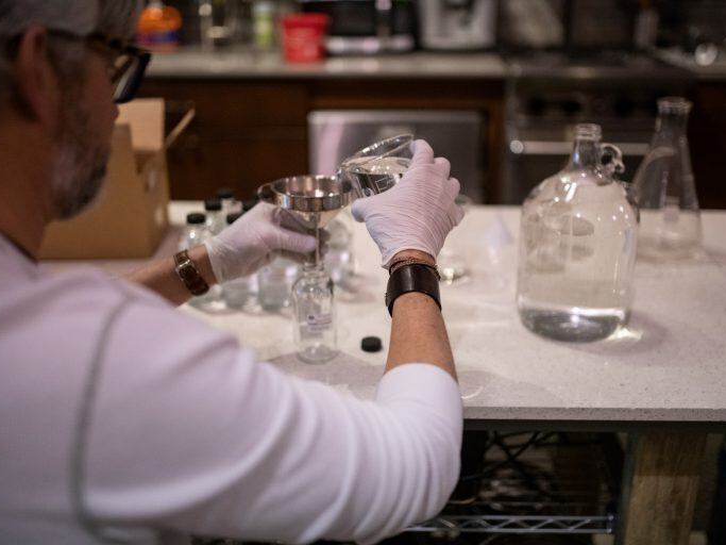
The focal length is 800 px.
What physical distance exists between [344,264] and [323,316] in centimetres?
29

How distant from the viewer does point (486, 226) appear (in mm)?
1837

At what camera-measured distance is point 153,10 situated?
3650 mm

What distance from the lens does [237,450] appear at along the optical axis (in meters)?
0.68

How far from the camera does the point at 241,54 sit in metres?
3.75

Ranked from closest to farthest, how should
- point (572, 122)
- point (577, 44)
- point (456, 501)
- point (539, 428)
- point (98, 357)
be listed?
point (98, 357) → point (539, 428) → point (456, 501) → point (572, 122) → point (577, 44)

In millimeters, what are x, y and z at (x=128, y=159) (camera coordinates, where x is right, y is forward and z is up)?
(-459, 1558, 221)

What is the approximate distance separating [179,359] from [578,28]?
145 inches

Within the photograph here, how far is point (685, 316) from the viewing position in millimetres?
1399

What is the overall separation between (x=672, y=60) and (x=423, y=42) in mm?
1116

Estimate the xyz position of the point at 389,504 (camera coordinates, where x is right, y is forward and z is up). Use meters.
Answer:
(0.03, 0.77, -0.22)

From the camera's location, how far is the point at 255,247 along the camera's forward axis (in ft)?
4.32

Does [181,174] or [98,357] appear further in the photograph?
[181,174]

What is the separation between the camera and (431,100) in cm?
336

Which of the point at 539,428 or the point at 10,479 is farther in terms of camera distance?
the point at 539,428

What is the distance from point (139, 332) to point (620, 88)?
9.73 ft

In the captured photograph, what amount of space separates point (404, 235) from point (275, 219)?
33 cm

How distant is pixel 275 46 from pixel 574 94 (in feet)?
4.82

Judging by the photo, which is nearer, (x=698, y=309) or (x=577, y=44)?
(x=698, y=309)

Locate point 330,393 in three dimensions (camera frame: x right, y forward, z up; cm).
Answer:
(-3, 78, -12)

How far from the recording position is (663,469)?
1205mm

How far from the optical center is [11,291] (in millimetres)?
661

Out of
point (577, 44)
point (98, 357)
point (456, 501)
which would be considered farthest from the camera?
point (577, 44)
